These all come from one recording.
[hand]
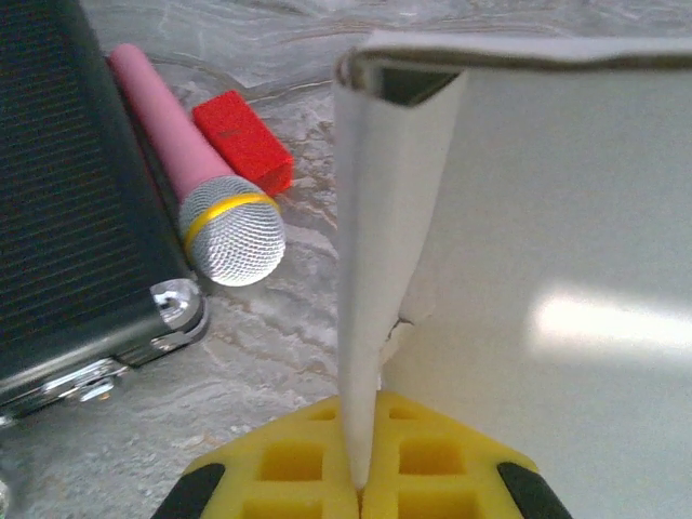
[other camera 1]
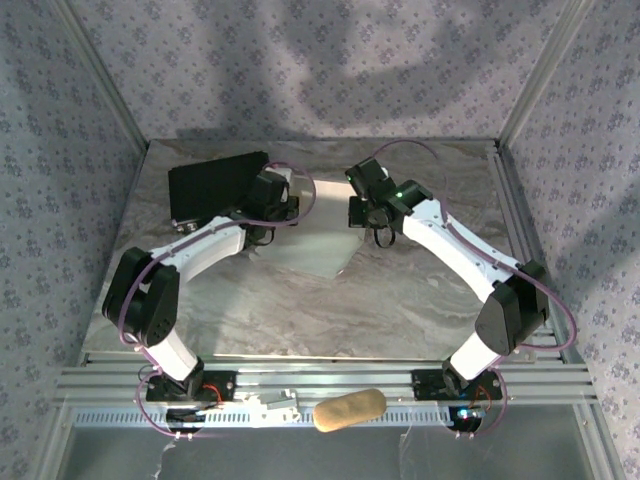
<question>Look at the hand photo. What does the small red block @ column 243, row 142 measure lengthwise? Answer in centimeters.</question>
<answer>6.7 cm.</answer>
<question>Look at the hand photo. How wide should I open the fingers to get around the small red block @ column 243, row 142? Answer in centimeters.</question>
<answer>3.2 cm.</answer>
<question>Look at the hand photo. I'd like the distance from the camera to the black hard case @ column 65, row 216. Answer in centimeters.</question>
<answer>16.9 cm.</answer>
